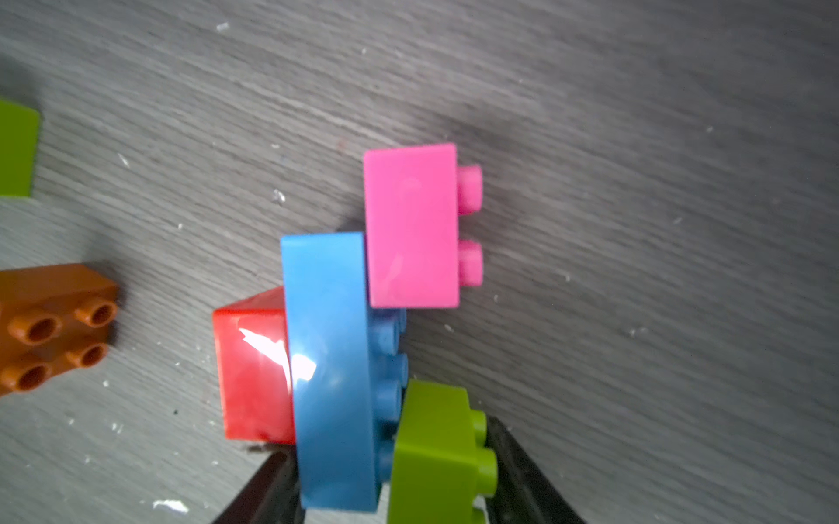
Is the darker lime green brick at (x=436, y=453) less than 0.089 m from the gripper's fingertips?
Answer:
Yes.
